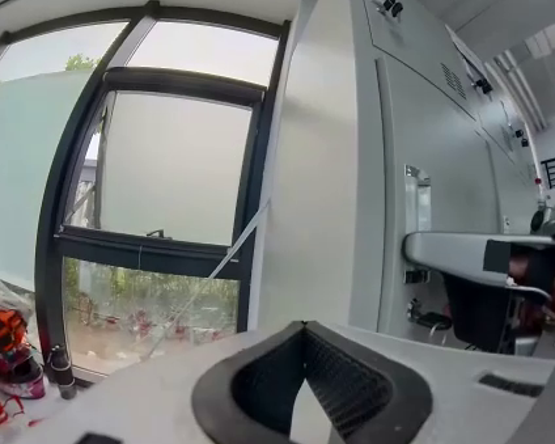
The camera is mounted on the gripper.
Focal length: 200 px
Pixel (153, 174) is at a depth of 0.891 meters.
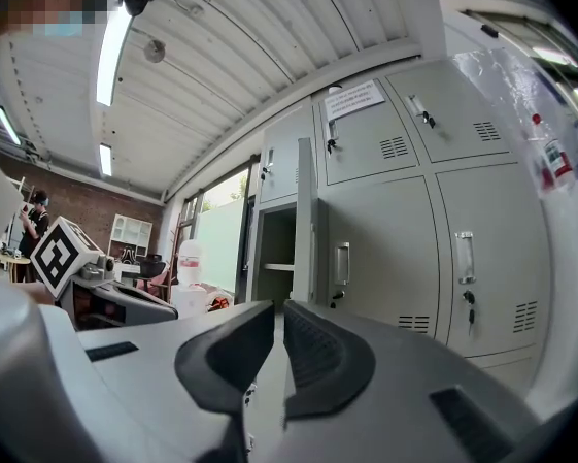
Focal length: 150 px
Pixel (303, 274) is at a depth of 0.192 meters.
